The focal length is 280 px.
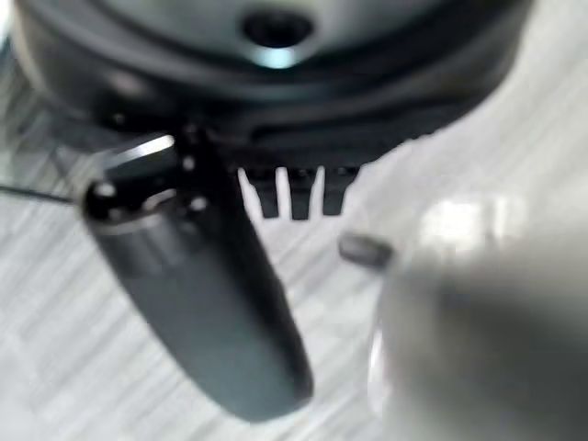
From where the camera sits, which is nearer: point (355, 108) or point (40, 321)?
point (355, 108)

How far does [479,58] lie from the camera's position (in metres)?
0.05

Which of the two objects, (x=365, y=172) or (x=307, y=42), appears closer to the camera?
(x=307, y=42)

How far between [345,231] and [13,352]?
115.7cm

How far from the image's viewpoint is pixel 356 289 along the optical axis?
0.58m

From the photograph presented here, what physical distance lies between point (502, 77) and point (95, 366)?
1042mm

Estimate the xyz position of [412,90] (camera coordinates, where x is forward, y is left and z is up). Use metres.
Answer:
(0.049, -0.021, 0.024)

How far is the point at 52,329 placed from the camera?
0.84m

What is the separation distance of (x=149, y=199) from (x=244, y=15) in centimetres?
3.2

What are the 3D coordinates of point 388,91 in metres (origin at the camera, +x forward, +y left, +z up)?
(0.048, -0.016, 0.024)

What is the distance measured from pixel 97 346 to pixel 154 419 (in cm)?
25.8

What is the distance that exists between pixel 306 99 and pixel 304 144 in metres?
0.02

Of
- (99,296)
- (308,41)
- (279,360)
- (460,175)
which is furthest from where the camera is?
(99,296)

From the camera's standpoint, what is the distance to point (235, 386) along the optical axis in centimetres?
6.4

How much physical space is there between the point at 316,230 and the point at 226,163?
54.4 cm

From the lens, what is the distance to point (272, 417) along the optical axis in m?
0.08

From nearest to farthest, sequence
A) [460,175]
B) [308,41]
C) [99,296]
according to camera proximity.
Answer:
[308,41]
[460,175]
[99,296]

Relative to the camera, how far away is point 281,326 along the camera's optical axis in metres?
0.07

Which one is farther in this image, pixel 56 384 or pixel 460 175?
pixel 56 384

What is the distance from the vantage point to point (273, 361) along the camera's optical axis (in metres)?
0.07

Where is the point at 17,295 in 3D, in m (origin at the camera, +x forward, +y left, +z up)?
(0.885, 0.887, -0.211)

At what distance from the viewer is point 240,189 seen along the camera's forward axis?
65mm

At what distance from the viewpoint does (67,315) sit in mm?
818
